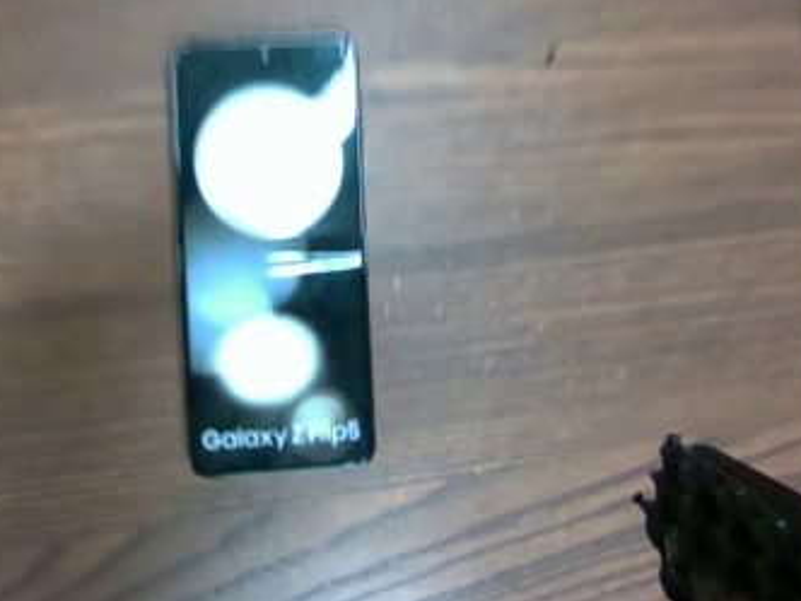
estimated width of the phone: 70 millimetres
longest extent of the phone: 162 millimetres
